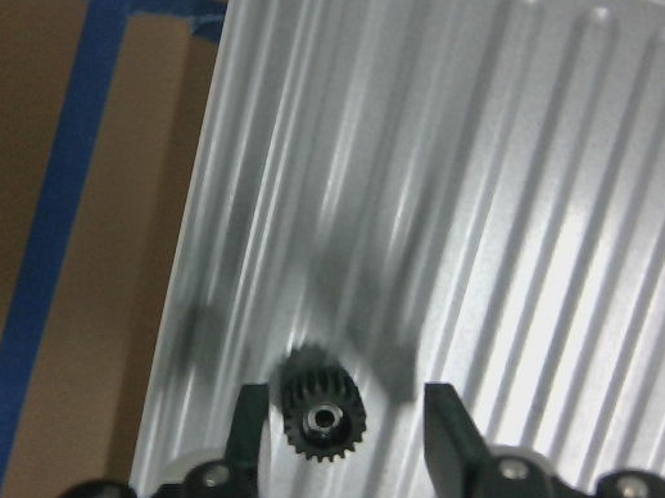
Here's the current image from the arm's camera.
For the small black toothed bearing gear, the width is 2.0 centimetres.
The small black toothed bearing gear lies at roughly 15.2 centimetres from the camera.
